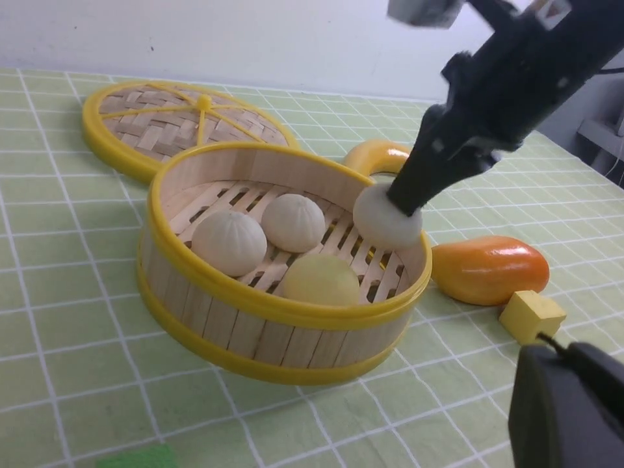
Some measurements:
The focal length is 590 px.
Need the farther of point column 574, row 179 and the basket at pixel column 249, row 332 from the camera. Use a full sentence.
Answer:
Of point column 574, row 179 and the basket at pixel column 249, row 332, the one sitting further away is point column 574, row 179.
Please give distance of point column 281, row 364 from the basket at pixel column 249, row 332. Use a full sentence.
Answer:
distance from point column 281, row 364 to the basket at pixel column 249, row 332 is roughly 3.4 centimetres
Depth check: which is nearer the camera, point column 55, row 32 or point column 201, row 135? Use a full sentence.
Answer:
Of point column 55, row 32 and point column 201, row 135, the camera is closer to point column 201, row 135.
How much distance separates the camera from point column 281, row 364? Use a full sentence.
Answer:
From the lens, point column 281, row 364 is about 38.9 centimetres away.
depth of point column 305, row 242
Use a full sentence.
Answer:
The camera is separated from point column 305, row 242 by 46.2 centimetres.
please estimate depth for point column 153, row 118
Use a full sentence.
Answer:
From the lens, point column 153, row 118 is about 59.8 centimetres away.
